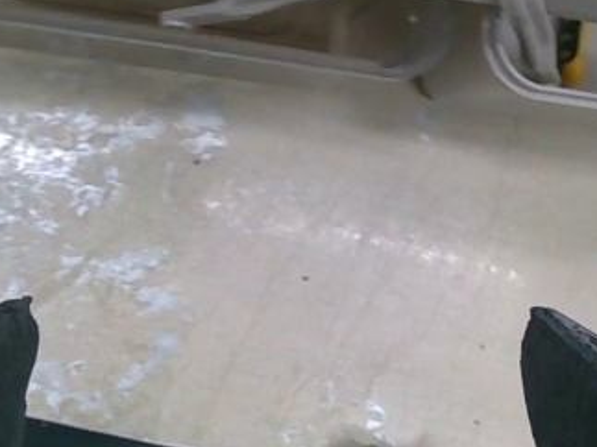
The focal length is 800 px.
Q1. Is the point at column 437, row 204 less than 210 mm from the camera? Yes or no?
A1. No

Q2. Tell me the distance from the viewpoint to the point at column 220, row 316. Answer in a sentence.
A2. Seen from the camera, the point at column 220, row 316 lies at a depth of 370 mm.

Q3. What's the straight distance from the point at column 368, row 156 over to the point at column 470, row 137? Answer in a sentence.
A3. The point at column 368, row 156 and the point at column 470, row 137 sit about 55 mm from each other.

Q4. what is distance of the point at column 551, row 253 to the camera
Answer in a sentence.
A4. From the viewpoint of this photo, the point at column 551, row 253 is 407 mm away.

Q5. Where along the depth axis is the point at column 183, row 444, counting from the camera? Answer in a sentence.
A5. The camera depth at the point at column 183, row 444 is 365 mm.

